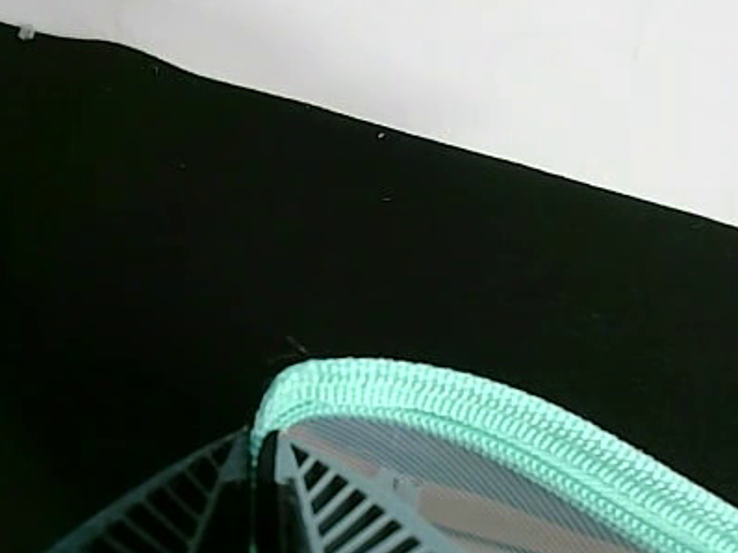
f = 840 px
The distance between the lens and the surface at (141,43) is 29 cm.
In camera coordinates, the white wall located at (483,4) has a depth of 31 cm.
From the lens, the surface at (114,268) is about 27 cm away.
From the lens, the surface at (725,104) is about 32 cm away.
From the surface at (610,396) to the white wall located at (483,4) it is 15 cm.
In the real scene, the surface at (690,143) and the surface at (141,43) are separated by 20 cm, point to point.
